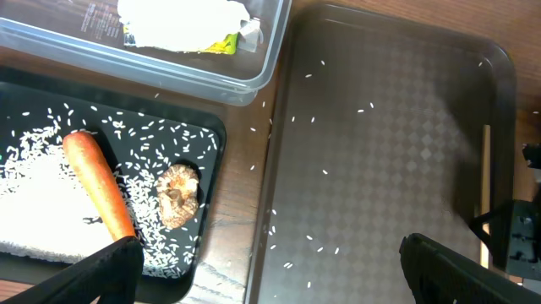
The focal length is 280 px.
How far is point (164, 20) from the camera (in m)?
0.287
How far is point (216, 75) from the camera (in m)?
0.225
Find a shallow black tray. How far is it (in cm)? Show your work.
Position in the image: (395, 151)
Endpoints: (269, 150), (512, 189)
Apparent span = sqrt((512 - 269)**2 + (189 - 150)**2) = 246 px
Physical span ~ 30.0 cm
Distance from the camera = focal length * physical span / apparent span = 280 * 30.0 / 246 = 34.1 cm
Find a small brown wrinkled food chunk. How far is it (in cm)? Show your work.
Position in the image: (177, 181)
Endpoints: (177, 165), (177, 226)
Apparent span = 226 - 165 = 61 px
Physical span ~ 6.2 cm
Distance from the camera = focal length * physical span / apparent span = 280 * 6.2 / 61 = 28.5 cm
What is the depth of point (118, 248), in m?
0.082
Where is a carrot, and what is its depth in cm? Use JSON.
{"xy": [81, 148], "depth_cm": 26.5}
